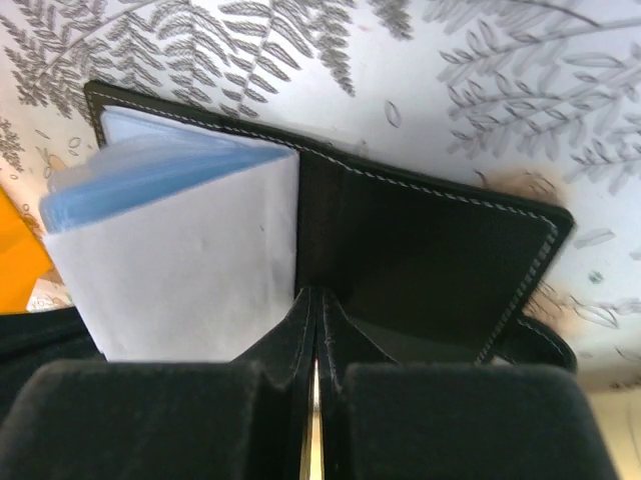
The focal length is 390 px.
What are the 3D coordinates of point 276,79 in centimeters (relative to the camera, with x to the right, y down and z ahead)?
(-1.2, -4.6, 10.9)

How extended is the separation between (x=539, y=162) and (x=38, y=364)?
137 mm

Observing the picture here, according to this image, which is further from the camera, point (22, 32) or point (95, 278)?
point (22, 32)

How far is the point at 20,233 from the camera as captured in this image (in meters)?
0.21

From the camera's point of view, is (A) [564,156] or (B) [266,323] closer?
(A) [564,156]

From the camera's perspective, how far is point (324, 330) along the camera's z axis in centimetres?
9.9

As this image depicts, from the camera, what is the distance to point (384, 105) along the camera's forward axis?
101 mm

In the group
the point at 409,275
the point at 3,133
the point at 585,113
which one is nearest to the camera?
the point at 585,113

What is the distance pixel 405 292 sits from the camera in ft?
0.42

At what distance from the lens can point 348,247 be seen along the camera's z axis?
0.13 metres

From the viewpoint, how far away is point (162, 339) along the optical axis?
11.3 cm

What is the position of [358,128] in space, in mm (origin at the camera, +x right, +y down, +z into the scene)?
(10, -32, 108)

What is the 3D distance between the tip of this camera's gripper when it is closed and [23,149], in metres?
0.15

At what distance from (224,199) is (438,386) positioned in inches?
3.48

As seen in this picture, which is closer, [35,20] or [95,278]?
[95,278]

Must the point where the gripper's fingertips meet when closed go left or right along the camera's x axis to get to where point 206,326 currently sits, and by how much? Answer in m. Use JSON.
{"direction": "left", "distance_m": 0.035}

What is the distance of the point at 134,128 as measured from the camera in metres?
0.13

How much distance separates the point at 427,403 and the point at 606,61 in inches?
3.30

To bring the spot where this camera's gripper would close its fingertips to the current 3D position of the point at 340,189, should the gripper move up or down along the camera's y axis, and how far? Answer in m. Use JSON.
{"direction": "up", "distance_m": 0.036}

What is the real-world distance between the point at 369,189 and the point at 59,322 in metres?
0.10

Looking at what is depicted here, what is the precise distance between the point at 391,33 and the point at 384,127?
0.02 metres

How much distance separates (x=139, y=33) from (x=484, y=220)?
11.4 centimetres

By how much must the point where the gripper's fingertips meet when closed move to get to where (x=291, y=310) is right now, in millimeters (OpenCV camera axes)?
(-7, 0, -33)

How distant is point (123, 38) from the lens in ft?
0.40

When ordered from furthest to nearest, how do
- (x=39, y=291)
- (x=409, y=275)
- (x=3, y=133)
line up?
(x=39, y=291)
(x=3, y=133)
(x=409, y=275)

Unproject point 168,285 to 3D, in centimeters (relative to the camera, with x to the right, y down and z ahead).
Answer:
(-4.2, 1.1, 10.8)

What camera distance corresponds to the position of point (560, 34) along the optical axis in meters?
0.08
